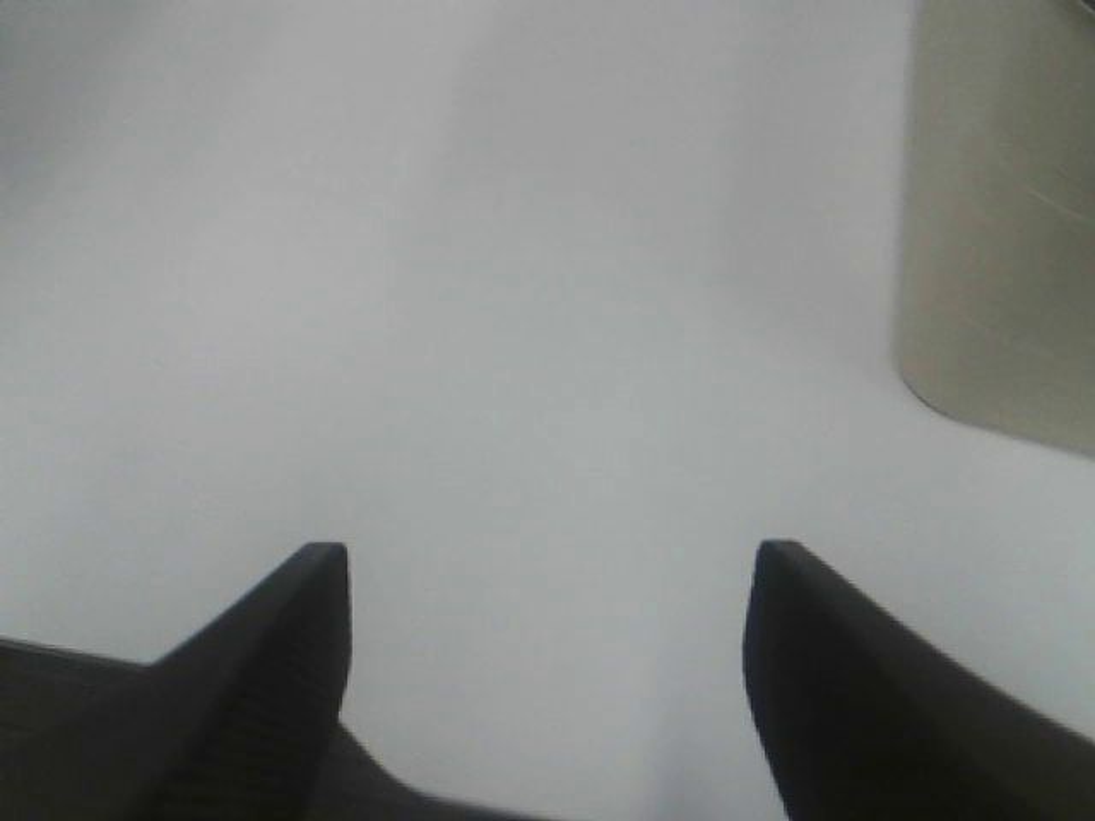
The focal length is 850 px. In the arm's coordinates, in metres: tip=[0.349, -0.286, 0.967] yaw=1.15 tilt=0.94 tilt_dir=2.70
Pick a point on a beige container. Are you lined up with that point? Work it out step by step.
Beige container: pixel (998, 255)
Going straight down, the gripper lands at: (521, 808)
Offset right in the image: about 0.159 m
Offset up in the image: about 0.154 m
Image right, in the arm's axes = (cos(yaw), sin(yaw)) = (cos(1.15), sin(1.15)) = (0.408, 0.913)
Image up, in the arm's axes = (-sin(yaw), cos(yaw)) = (-0.913, 0.408)
Move = offset right * image right + offset up * image up = 0.159 * (0.408, 0.913) + 0.154 * (-0.913, 0.408) = (-0.076, 0.208) m
New position = tip + move = (0.349, -0.286) + (-0.076, 0.208) = (0.273, -0.078) m
Distance to move = sqrt((-0.076)^2 + 0.208^2) = 0.221 m
Lined up (within 0.02 m)? 0.221 >= 0.02, so no
